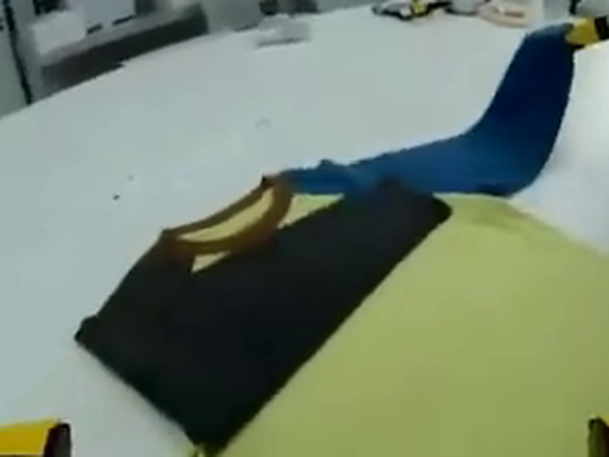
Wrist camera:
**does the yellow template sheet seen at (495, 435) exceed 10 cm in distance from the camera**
Yes.

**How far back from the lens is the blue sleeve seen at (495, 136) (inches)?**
About 18.7 in.

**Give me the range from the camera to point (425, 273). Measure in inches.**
About 12.9 in.

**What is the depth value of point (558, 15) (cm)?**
About 140.1 cm.

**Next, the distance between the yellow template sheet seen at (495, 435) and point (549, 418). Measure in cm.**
About 3.8 cm.

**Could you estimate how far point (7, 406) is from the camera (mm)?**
About 246 mm.

